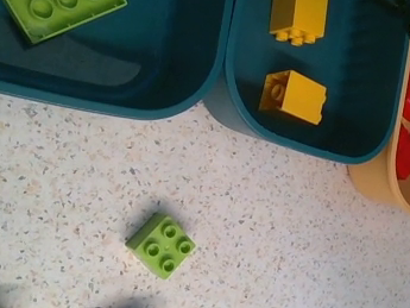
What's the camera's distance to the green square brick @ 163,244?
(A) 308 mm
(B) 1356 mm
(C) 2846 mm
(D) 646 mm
A
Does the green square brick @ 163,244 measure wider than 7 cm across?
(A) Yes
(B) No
B
